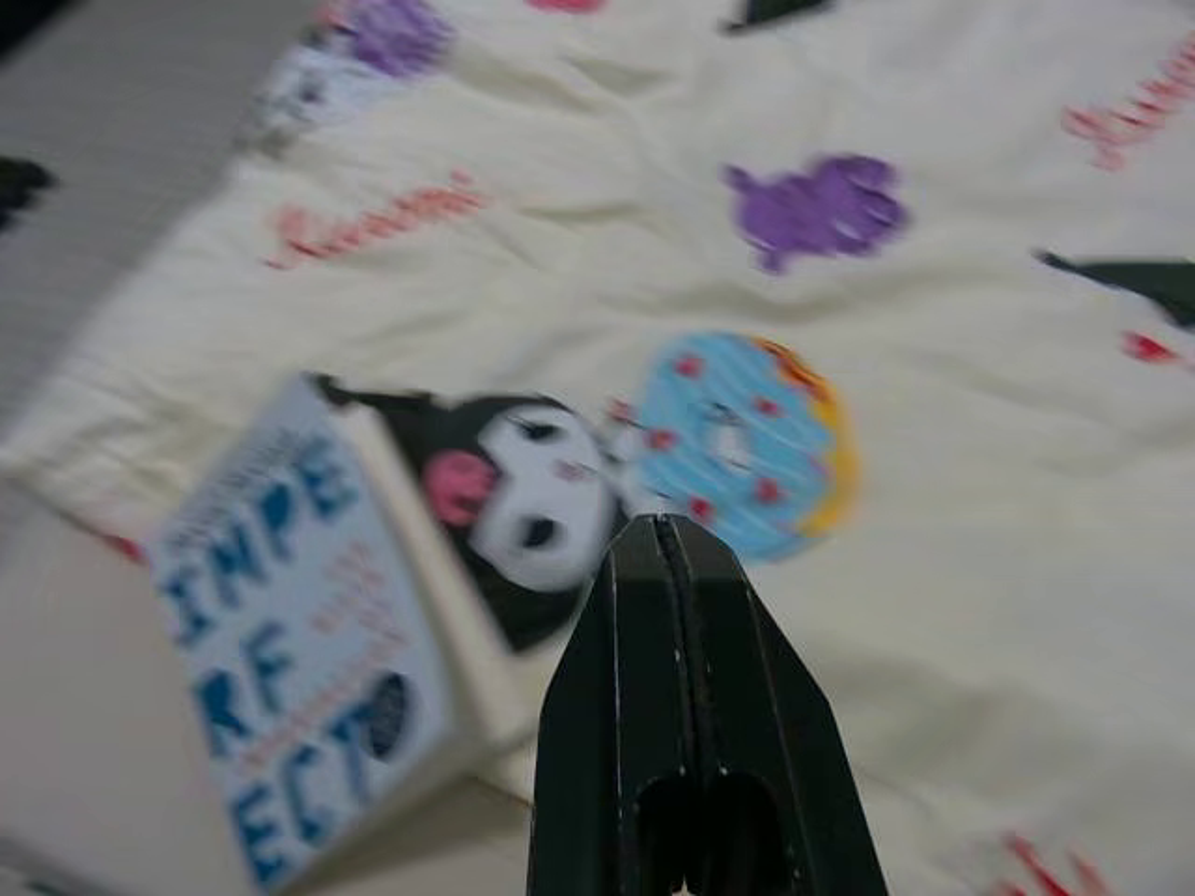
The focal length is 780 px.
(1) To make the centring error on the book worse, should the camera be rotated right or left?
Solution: right
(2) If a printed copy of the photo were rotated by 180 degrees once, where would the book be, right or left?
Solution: right
